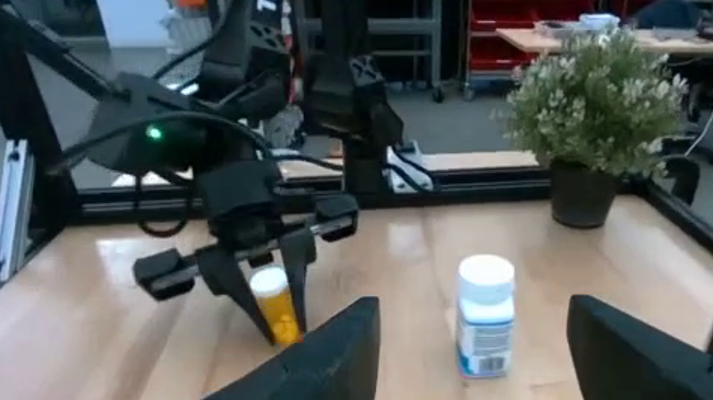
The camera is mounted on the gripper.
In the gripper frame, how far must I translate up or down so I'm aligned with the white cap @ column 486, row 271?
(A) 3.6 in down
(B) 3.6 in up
(A) 3.6 in down
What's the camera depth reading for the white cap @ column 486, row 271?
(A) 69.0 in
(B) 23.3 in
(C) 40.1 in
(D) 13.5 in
(D) 13.5 in
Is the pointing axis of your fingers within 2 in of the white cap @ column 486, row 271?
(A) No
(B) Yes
(A) No
